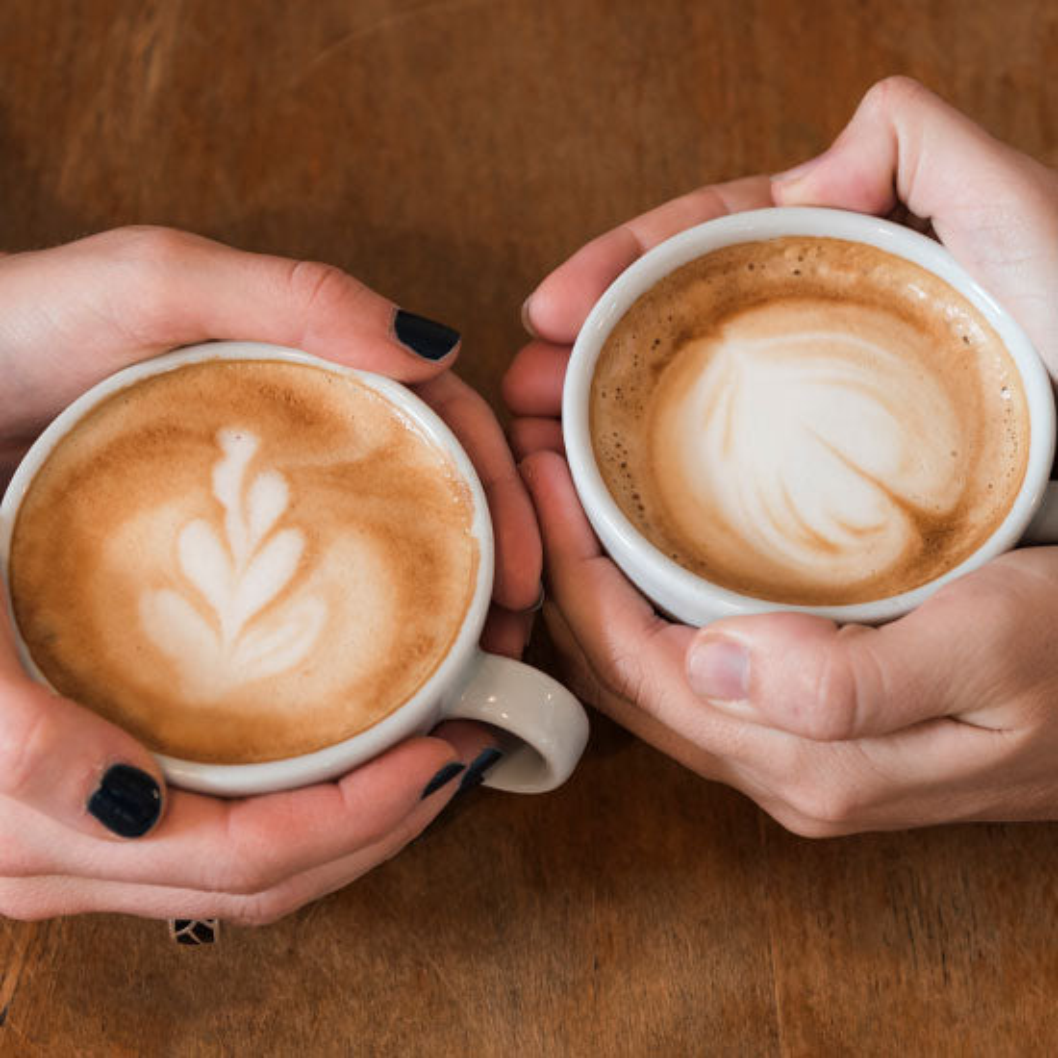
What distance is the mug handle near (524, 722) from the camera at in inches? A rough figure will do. 15 inches, roughly.
